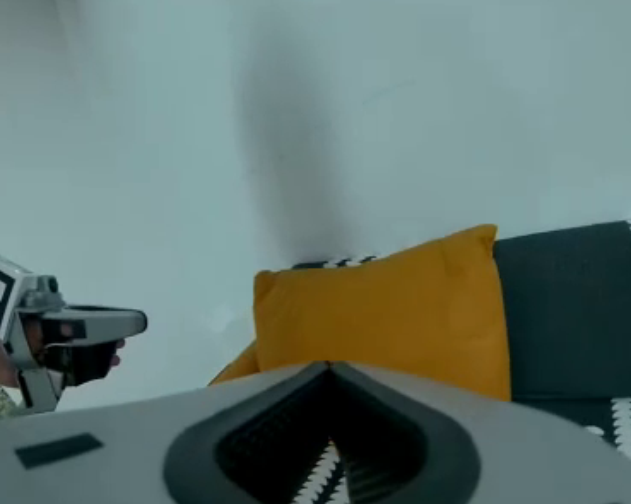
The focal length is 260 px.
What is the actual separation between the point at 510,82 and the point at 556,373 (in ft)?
1.55

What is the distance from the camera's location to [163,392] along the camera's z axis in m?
1.19

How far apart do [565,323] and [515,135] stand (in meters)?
0.30

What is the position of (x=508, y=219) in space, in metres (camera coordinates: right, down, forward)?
(0.309, -0.048, 0.348)

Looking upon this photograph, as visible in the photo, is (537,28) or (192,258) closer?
(537,28)

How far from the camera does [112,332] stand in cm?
22.2

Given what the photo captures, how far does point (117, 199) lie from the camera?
3.533 ft

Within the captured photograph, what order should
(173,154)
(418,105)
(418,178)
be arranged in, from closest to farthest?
(418,105), (418,178), (173,154)

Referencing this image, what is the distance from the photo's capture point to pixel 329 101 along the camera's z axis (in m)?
0.42

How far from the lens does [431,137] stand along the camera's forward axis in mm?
356

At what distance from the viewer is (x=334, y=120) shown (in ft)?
1.43

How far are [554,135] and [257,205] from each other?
0.66 meters

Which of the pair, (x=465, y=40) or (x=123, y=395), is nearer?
(x=465, y=40)

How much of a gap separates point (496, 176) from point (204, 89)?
0.68 m

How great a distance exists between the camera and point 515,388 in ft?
1.23

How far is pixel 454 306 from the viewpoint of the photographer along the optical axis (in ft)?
0.99

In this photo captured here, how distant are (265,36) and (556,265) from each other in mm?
647

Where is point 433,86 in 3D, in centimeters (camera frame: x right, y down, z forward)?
(17.1, -24.2, 31.1)

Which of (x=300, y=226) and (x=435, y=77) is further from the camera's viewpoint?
(x=300, y=226)

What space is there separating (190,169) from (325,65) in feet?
1.95

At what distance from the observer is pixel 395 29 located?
290 millimetres

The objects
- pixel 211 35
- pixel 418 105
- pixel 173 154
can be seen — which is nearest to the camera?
pixel 418 105

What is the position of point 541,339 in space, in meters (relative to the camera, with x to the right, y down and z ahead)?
(0.362, 0.151, 0.326)
